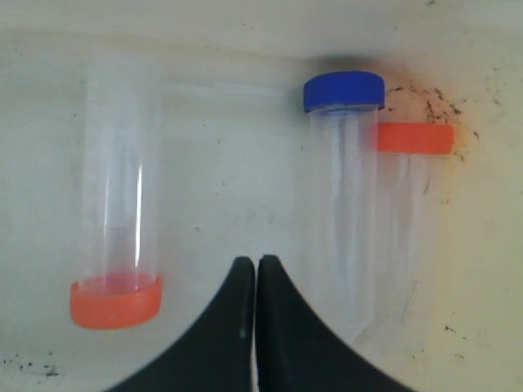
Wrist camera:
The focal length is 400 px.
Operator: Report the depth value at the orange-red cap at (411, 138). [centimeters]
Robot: 17.2 centimeters
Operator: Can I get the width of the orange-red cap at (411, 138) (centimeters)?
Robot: 1.3 centimeters
